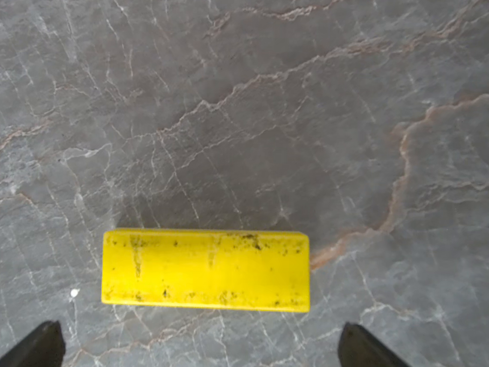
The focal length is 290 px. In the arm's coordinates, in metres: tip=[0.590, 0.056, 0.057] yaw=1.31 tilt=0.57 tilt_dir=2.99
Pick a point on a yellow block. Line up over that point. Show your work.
Yellow block: at (164, 267)
Going straight down, the gripper lands at: (211, 306)
Offset right in the image: about -0.021 m
Offset up in the image: about 0.015 m
Image right, in the arm's axes = (cos(yaw), sin(yaw)) = (cos(1.31), sin(1.31)) = (0.258, 0.966)
Image up, in the arm's axes = (-sin(yaw), cos(yaw)) = (-0.966, 0.258)
Move = offset right * image right + offset up * image up = -0.021 * (0.258, 0.966) + 0.015 * (-0.966, 0.258) = (-0.020, -0.016) m
Target = tip + move = (0.590, 0.056) + (-0.020, -0.016) = (0.570, 0.040) m
Length of the move = sqrt((-0.020)^2 + (-0.016)^2) = 0.026 m
Lined up before the move (within 0.02 m)? 0.026 >= 0.02, so no
